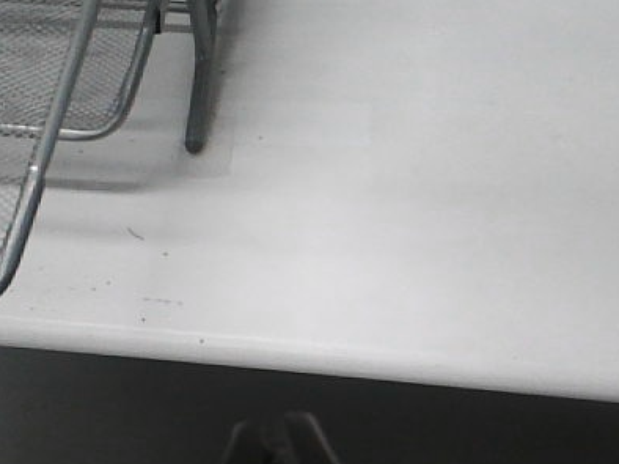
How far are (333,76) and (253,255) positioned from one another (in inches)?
4.84

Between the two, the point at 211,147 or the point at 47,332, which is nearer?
the point at 47,332

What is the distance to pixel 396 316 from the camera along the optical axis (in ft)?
1.23

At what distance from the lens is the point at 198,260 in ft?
1.29

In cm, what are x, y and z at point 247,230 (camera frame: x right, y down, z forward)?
(-3.2, -0.1, 40.2)

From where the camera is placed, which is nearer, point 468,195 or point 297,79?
point 468,195

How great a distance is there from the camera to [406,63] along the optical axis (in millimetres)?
453

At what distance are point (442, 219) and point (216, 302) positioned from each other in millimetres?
123

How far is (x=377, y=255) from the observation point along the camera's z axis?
0.39 m

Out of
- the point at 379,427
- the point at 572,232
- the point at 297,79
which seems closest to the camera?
the point at 572,232

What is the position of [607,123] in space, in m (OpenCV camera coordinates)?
(0.157, -0.057, 0.426)

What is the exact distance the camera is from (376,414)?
2.863 ft

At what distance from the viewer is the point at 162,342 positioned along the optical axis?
374mm

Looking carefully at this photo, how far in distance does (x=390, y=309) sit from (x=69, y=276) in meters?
0.16

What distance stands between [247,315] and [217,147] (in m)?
0.10

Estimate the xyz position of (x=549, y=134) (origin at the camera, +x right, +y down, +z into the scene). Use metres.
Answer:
(0.127, -0.051, 0.424)

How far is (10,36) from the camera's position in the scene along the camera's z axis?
1.510 ft

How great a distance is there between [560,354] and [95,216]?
0.24 m

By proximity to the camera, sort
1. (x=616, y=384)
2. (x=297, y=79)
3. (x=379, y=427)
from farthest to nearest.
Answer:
(x=379, y=427) → (x=297, y=79) → (x=616, y=384)

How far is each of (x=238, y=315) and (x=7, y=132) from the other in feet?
0.51

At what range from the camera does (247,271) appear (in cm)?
39.1

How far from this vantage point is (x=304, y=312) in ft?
1.24

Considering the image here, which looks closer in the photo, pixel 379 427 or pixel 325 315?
pixel 325 315
